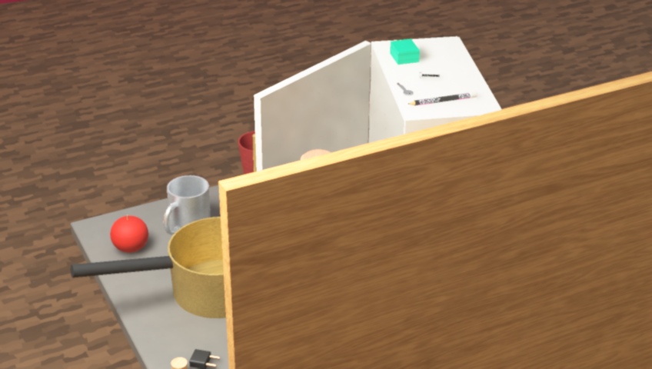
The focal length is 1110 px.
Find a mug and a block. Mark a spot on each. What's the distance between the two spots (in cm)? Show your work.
Mug: pixel (186, 202), depth ~ 204.3 cm
Block: pixel (404, 51), depth ~ 200.3 cm
Offset in the image plane ~ 48.2 cm
Depth offset = 204.3 - 200.3 = 4.0 cm
Straight-line distance = sqrt(offset in the image plane**2 + depth offset**2) = sqrt(48.2**2 + 4.0**2) = 48.4 cm
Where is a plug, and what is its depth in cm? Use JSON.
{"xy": [201, 359], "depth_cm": 178.9}
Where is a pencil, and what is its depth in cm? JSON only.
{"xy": [444, 98], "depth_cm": 189.3}
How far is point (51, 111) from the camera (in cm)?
396.2
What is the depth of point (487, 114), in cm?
128.0
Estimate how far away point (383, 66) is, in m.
2.010
